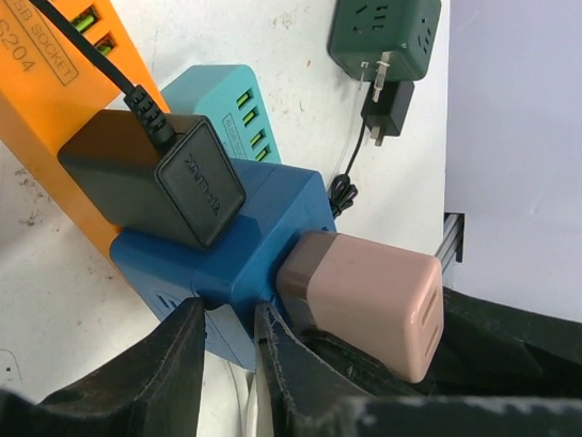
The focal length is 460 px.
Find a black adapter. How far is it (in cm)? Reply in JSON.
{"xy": [168, 192], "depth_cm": 12.5}
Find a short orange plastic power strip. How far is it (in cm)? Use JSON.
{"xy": [27, 80], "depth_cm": 13.5}
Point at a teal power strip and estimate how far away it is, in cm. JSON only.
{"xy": [216, 91], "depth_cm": 20.1}
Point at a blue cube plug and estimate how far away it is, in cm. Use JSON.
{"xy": [227, 272], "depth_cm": 13.6}
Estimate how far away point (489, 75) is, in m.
0.595
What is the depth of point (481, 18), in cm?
56.5
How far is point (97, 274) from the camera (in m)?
0.208
